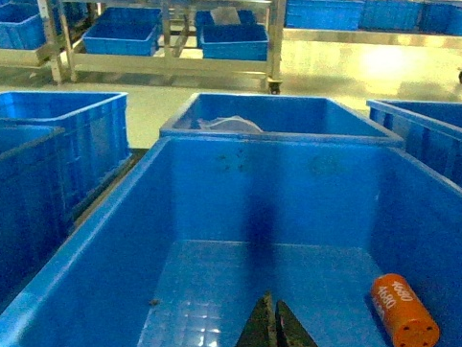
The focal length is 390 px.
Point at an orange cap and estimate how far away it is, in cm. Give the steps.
Position in the image: (404, 312)
Endpoints: (383, 324), (423, 304)
Apparent span = sqrt((423 - 383)^2 + (324 - 304)^2) = 45 px
True span: about 4.4 cm
Depth = focal length * true span / apparent span = 390 * 4.4 / 45 = 38.1 cm
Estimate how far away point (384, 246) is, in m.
0.522
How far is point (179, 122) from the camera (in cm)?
63.1
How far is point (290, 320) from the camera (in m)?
0.089
